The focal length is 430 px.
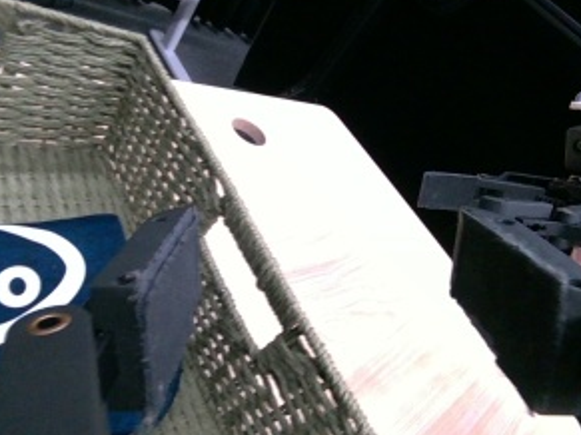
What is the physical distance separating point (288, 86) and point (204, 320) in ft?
5.326

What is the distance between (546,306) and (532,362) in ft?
0.036

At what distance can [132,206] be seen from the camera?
34.2cm

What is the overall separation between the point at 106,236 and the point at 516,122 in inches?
54.13

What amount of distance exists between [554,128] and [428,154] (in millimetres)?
391

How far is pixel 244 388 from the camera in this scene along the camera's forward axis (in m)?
0.257

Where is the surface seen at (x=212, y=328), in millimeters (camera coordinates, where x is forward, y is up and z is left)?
(275, -70, 49)

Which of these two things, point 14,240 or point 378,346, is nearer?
point 14,240

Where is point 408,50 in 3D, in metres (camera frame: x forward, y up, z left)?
(1.531, 0.594, -0.420)

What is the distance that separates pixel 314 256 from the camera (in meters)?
0.463

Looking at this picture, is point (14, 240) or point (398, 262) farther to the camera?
point (398, 262)

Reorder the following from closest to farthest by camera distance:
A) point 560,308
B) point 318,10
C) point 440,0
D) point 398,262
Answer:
point 560,308 < point 398,262 < point 440,0 < point 318,10

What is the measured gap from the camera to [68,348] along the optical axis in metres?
0.060

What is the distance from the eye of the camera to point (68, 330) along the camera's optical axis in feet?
0.210

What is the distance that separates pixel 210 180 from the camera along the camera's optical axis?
0.264m

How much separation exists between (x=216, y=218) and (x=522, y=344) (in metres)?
0.206

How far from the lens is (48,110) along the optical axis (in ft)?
1.046

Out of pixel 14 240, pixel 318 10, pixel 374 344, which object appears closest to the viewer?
pixel 14 240

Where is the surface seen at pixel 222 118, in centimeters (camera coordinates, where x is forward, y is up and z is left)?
(53.8, 12.3, 8.4)

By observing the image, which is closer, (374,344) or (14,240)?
(14,240)

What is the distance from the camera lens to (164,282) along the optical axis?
0.257 feet

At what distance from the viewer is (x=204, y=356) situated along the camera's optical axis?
28.6 centimetres

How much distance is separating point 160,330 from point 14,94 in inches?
11.67
